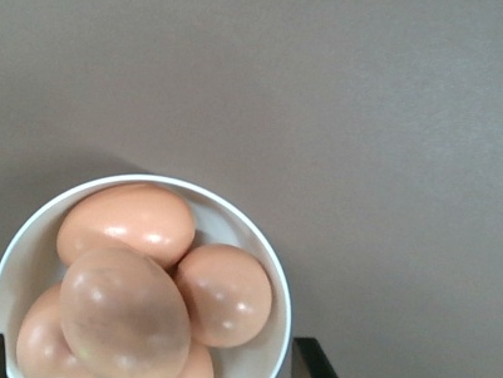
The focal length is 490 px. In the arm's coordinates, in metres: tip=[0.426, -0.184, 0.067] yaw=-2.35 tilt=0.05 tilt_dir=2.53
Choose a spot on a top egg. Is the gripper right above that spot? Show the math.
Top egg: pixel (123, 320)
Spot straight below the gripper: (152, 346)
Error right in the picture ≈ -0.010 m
Error up in the picture ≈ 0.011 m
Picture right, in the arm's axes = (cos(yaw), sin(yaw)) = (cos(-2.35), sin(-2.35)) = (-0.703, -0.711)
Picture up, in the arm's axes = (-sin(yaw), cos(yaw)) = (0.711, -0.703)
Move = error right × picture right + error up × picture up = -0.010 × (-0.703, -0.711) + 0.011 × (0.711, -0.703) = (0.015, -0.001) m
New position = tip + move = (0.426, -0.184) + (0.015, -0.001) = (0.441, -0.185) m
Distance to move = √(0.015² + (-0.001)²) = 0.015 m
Lined up (within 0.02 m)? 0.015 < 0.02, so yes
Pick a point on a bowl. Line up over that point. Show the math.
Bowl: pixel (19, 283)
Spot straight below the gripper: (152, 346)
Error right in the picture ≈ -0.057 m
Error up in the picture ≈ 0.008 m
Picture right, in the arm's axes = (cos(yaw), sin(yaw)) = (cos(-2.35), sin(-2.35)) = (-0.703, -0.711)
Picture up, in the arm's axes = (-sin(yaw), cos(yaw)) = (0.711, -0.703)
Move = error right × picture right + error up × picture up = -0.057 × (-0.703, -0.711) + 0.008 × (0.711, -0.703) = (0.046, 0.035) m
New position = tip + move = (0.426, -0.184) + (0.046, 0.035) = (0.472, -0.149) m
Distance to move = √(0.046² + 0.035²) = 0.058 m
Lined up before moving (within 0.02 m)? 0.058 ≥ 0.02, so no
